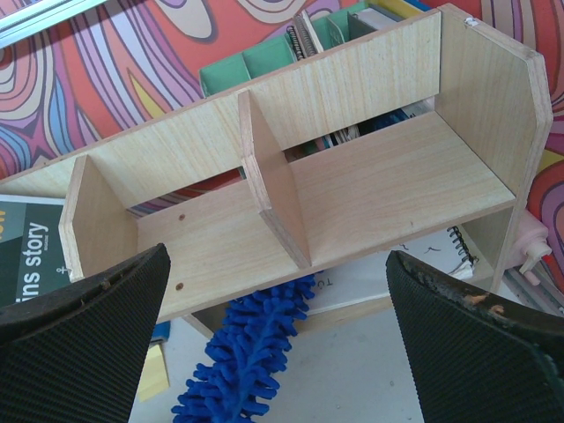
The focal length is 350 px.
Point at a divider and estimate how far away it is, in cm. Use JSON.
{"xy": [269, 174], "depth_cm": 28.0}
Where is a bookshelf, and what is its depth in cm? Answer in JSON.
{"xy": [455, 165], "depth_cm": 33.4}
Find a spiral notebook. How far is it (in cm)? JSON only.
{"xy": [353, 282], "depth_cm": 41.1}
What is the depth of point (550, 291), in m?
0.486
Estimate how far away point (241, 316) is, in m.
0.335
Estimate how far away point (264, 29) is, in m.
0.606
